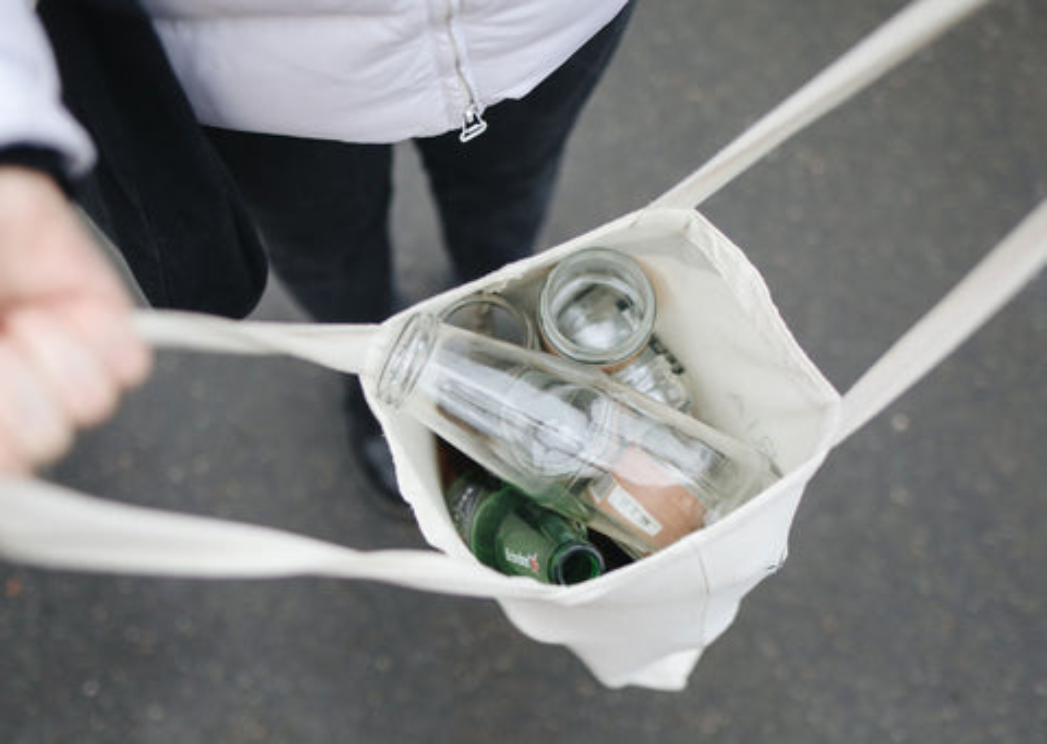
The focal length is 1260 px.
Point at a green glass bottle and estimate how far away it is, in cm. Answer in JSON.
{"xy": [520, 533], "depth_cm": 82.1}
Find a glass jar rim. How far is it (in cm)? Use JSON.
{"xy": [607, 269], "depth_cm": 80.7}
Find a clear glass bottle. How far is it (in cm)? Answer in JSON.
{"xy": [568, 433], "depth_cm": 75.9}
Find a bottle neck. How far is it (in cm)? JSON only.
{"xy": [406, 358], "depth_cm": 72.9}
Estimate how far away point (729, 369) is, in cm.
80.8
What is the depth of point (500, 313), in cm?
83.3
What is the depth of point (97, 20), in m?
0.71
